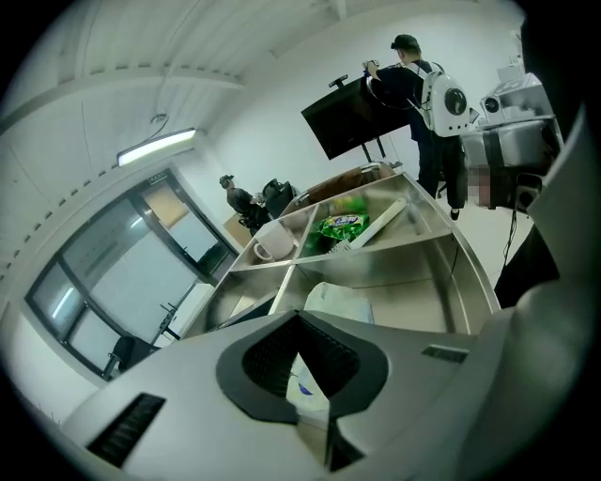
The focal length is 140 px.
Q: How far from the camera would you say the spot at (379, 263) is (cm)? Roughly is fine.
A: 17
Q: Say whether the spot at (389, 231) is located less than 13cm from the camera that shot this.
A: No
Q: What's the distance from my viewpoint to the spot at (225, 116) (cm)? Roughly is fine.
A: 212
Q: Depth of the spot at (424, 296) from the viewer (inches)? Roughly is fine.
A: 6
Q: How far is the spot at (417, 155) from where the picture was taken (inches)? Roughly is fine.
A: 68
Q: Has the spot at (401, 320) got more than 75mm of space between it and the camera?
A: Yes
